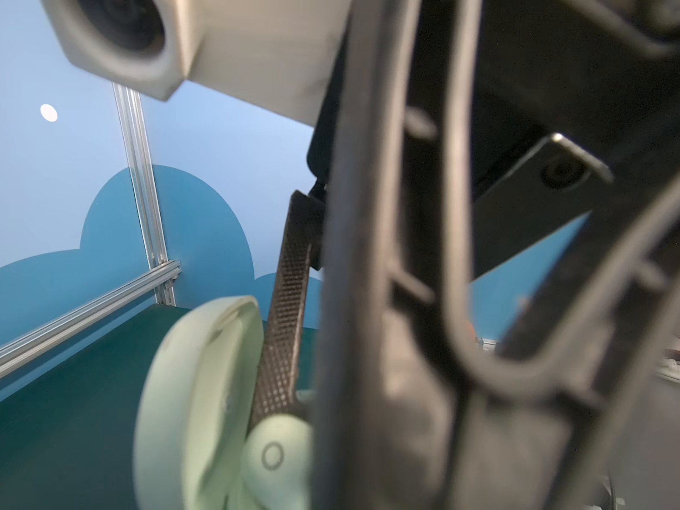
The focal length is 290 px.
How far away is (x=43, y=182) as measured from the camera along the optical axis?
430mm

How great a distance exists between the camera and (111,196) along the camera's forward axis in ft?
1.782

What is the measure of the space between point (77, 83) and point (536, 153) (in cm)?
68.1

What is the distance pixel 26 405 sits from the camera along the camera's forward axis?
14.72 inches

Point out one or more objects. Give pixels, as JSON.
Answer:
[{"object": "open pale case", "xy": [197, 398]}]

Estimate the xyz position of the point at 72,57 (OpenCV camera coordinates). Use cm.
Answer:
(-6.8, -4.7, 7.1)

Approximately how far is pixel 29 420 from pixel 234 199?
46.5cm

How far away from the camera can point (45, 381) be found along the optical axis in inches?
16.44

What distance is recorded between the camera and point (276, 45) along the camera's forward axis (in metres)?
0.076

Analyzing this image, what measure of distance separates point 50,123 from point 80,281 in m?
0.249

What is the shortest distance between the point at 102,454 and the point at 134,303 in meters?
0.344

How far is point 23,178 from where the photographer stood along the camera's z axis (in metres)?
0.403

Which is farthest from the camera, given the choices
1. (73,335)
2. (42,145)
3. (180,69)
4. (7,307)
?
(73,335)

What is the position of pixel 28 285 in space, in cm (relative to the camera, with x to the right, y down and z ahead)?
(-49.8, 4.4, 41.3)

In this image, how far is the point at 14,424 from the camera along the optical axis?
345 mm

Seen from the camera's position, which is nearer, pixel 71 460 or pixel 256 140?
pixel 71 460

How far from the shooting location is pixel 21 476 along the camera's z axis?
291mm

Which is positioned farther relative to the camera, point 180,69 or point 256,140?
point 256,140
